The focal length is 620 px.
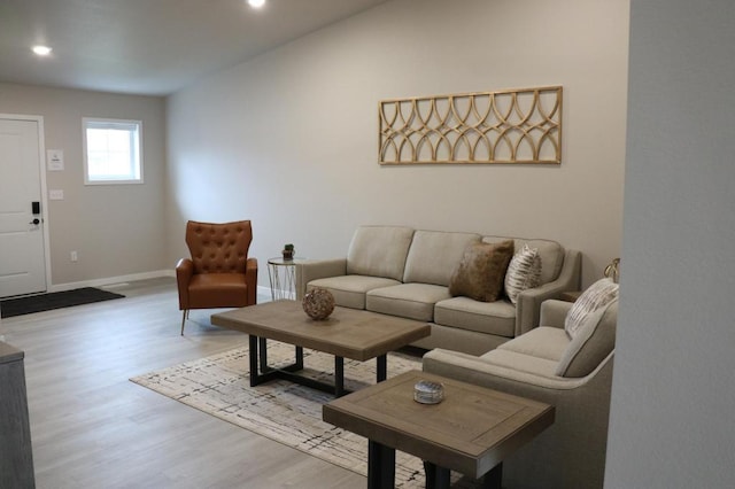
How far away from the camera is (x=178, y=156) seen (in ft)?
26.1

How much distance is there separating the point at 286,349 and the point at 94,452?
191cm

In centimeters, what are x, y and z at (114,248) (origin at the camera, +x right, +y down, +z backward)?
(-318, 5, -777)

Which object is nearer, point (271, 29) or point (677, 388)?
point (677, 388)

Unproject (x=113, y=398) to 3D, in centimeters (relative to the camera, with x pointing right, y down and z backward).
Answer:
(-157, 95, -381)

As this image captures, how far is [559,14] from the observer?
14.7 feet

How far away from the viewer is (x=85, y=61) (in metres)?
6.12

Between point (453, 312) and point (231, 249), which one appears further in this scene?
point (231, 249)

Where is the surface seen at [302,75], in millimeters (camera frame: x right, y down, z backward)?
(-655, -1710, -6258)

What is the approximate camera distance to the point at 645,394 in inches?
46.1

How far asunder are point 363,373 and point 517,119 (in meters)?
2.25

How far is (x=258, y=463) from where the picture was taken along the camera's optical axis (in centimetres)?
296

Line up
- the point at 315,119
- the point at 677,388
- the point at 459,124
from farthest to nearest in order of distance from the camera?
the point at 315,119 → the point at 459,124 → the point at 677,388

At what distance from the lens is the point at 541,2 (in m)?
4.57

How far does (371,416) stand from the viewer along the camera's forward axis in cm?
218

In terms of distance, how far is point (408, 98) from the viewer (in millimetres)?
5445

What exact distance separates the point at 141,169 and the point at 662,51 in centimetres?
769

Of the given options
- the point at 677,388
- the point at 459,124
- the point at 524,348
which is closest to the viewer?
the point at 677,388

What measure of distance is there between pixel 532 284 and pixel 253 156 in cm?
375

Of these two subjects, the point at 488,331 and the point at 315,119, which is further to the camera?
the point at 315,119

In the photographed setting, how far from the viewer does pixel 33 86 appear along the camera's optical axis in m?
6.88

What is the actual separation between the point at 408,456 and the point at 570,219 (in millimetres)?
2369

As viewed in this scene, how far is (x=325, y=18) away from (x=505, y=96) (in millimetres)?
1975
